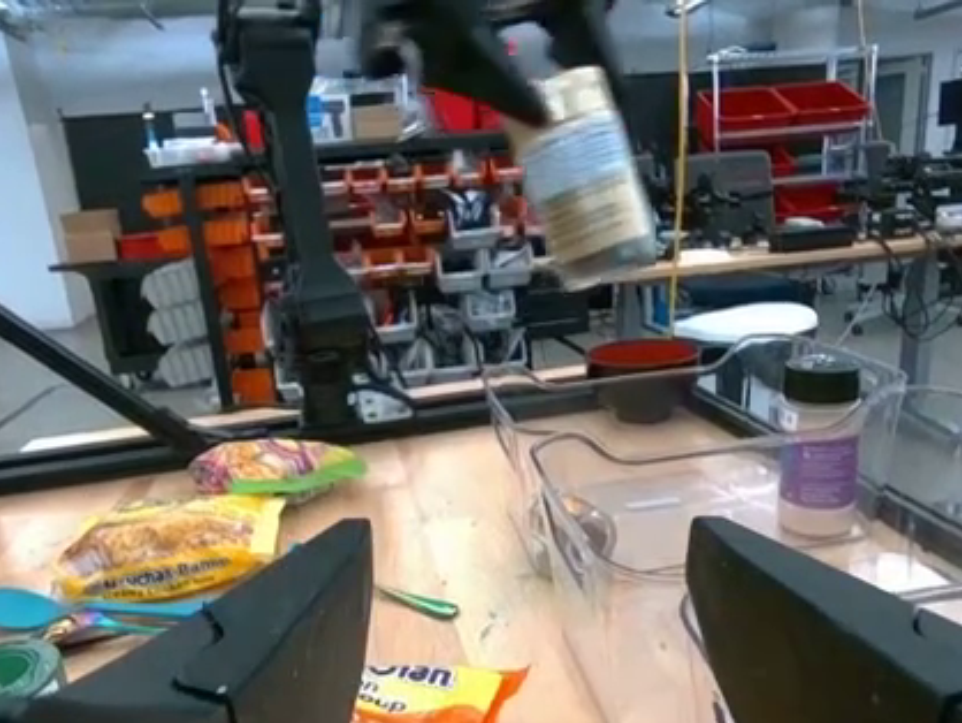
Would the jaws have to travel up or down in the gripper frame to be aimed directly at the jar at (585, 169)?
up

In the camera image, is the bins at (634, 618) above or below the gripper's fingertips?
below

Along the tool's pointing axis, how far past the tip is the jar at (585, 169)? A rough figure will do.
0.25 m

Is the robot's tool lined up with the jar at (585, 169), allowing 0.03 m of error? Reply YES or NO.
NO

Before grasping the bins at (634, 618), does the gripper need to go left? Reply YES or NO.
NO

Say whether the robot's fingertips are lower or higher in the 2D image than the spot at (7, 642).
higher

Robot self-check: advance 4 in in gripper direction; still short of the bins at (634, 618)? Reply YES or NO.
YES

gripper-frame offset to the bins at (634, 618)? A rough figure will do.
right 0.06 m, down 0.12 m and forward 0.14 m

